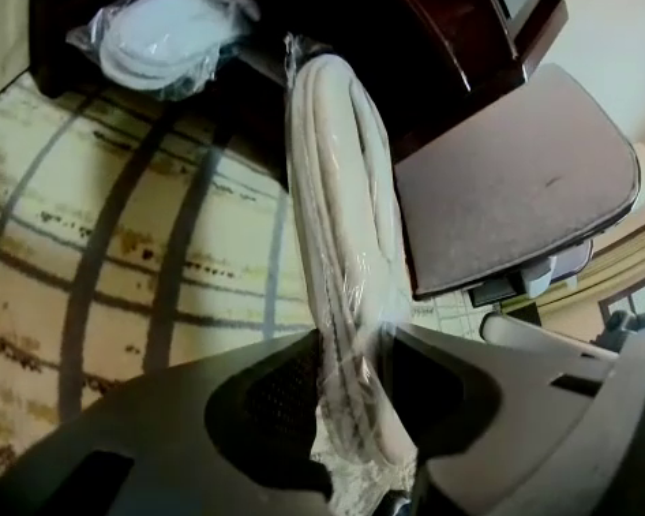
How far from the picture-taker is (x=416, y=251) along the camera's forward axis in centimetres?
53.4

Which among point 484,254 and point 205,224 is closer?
point 205,224

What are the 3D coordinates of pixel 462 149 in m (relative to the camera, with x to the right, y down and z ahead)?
(0.413, -0.310, 0.468)

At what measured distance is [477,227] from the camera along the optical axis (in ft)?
1.320

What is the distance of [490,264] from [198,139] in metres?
0.594

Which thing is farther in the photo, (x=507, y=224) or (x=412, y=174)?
(x=412, y=174)

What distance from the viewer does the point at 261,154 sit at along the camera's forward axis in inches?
12.82

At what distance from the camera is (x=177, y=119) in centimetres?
23.7

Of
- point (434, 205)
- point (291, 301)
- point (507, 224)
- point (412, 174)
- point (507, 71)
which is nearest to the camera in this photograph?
point (507, 71)

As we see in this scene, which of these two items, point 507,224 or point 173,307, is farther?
point 507,224

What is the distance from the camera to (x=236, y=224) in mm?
271

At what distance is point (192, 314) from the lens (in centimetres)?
21.2

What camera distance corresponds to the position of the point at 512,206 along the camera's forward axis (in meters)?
0.339

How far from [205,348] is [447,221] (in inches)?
21.84

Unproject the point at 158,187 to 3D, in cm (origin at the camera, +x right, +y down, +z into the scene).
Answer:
(-20.2, -7.6, 21.2)

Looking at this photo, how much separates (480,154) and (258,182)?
0.567 metres

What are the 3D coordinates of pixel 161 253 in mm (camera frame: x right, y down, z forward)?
(-178, 1, 204)

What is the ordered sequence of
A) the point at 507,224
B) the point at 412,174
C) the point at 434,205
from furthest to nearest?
the point at 412,174 → the point at 434,205 → the point at 507,224

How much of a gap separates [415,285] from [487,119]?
0.551 meters

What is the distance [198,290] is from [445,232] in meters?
0.527

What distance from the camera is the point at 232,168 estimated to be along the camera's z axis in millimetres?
284

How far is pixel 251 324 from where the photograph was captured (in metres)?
0.251

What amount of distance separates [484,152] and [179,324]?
717mm
